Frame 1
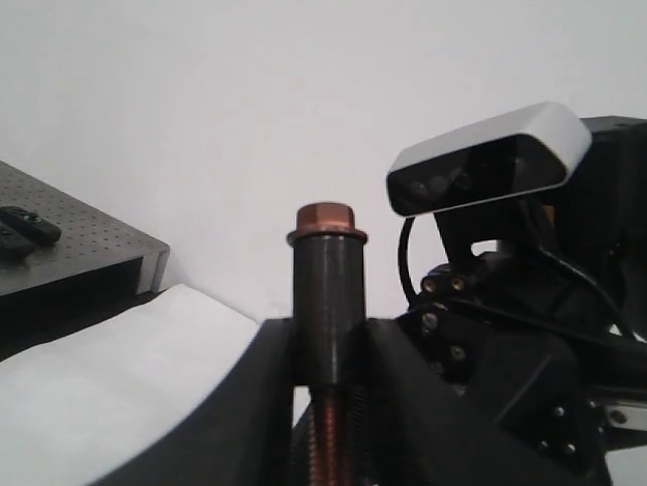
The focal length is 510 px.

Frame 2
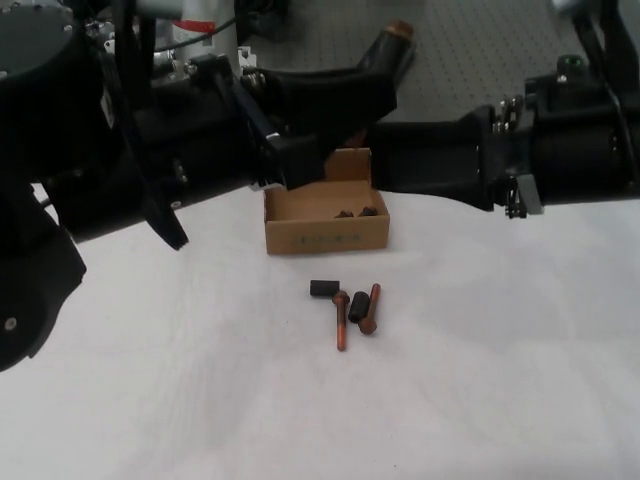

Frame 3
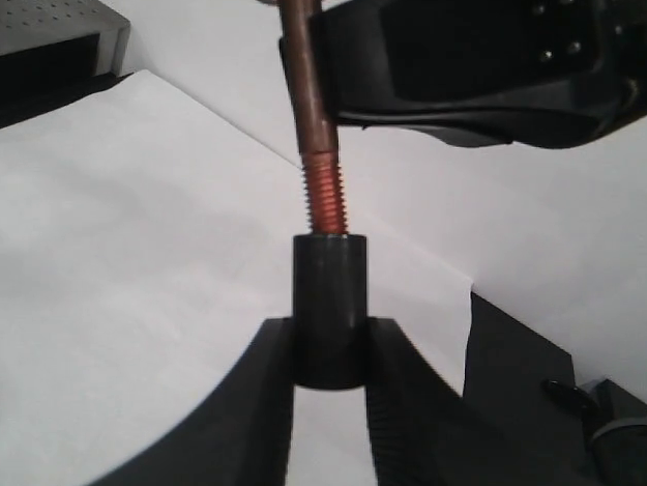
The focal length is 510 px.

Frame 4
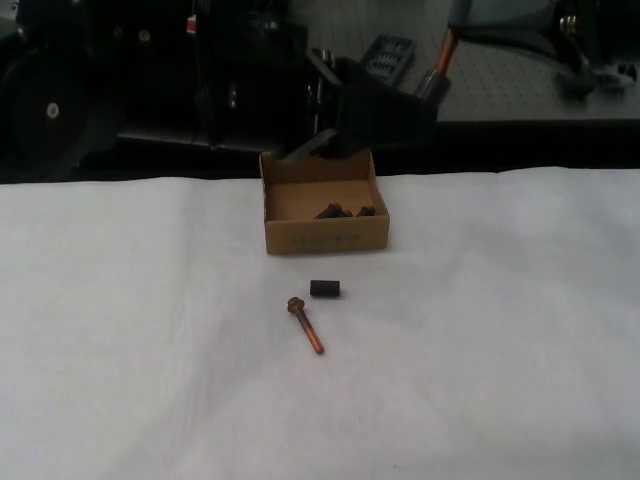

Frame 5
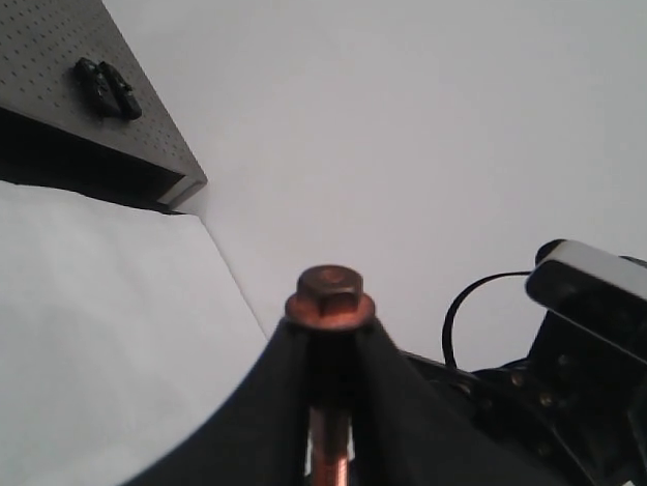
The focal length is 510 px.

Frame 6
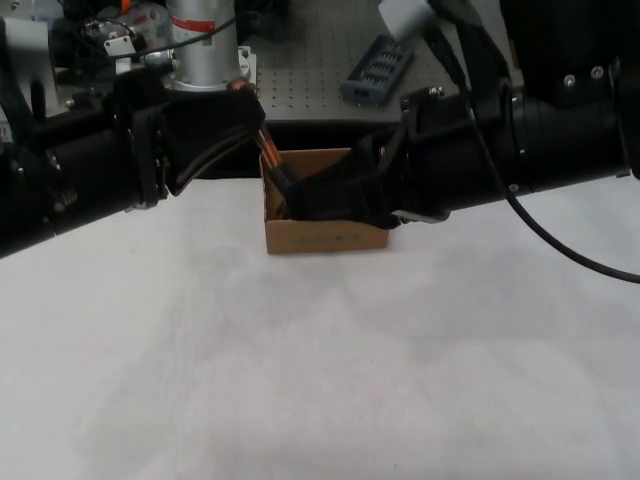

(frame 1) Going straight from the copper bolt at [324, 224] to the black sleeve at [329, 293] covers 1.6 cm.
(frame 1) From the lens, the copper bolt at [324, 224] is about 12.1 cm away.
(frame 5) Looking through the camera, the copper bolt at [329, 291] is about 10.4 cm away.
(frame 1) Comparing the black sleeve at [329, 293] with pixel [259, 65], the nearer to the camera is the black sleeve at [329, 293].
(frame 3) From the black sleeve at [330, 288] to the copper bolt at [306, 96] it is 4.6 cm.
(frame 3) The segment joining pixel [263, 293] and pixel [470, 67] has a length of 45.2 cm.
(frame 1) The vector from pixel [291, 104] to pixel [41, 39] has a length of 45.5 cm.
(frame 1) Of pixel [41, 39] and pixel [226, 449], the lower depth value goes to pixel [226, 449].
